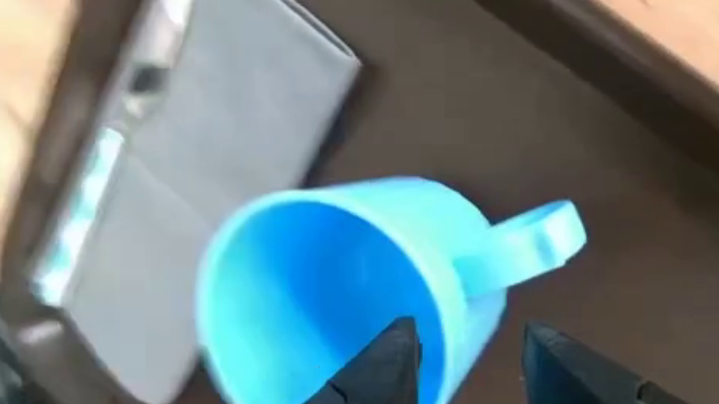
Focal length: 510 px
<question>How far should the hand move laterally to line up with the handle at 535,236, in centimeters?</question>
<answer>right: 1.8</answer>
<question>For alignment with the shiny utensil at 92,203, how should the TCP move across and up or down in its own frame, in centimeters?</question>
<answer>left: 20.4; down: 2.0</answer>
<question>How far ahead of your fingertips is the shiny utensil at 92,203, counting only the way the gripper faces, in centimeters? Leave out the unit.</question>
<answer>18.3</answer>
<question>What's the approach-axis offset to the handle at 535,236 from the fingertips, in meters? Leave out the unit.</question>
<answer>0.034</answer>
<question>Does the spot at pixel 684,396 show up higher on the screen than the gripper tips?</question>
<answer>no</answer>
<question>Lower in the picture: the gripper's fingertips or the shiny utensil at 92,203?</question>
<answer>the gripper's fingertips</answer>
